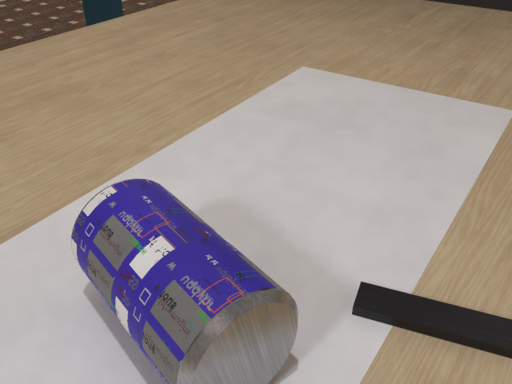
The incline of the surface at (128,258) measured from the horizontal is 39°.
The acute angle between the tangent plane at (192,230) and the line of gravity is 72°.
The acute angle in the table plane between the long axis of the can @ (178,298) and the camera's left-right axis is 52°.
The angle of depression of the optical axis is 33°.
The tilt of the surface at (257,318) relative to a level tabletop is 90°.
